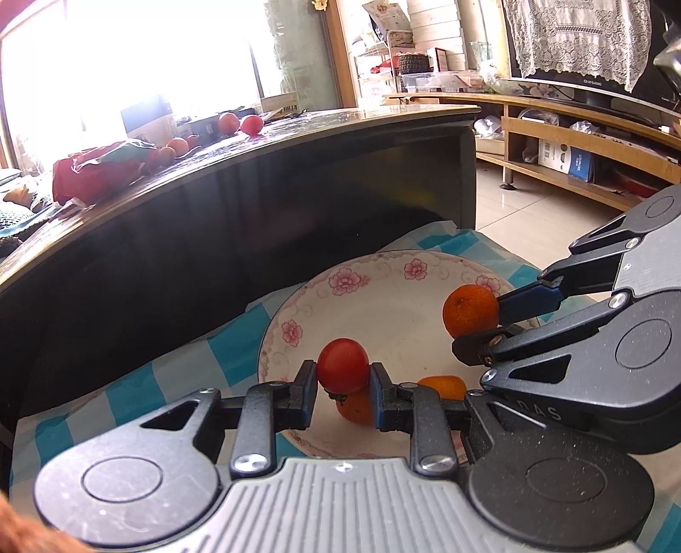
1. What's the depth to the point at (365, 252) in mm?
300
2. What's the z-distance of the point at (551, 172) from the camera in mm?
900
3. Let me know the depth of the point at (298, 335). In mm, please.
220
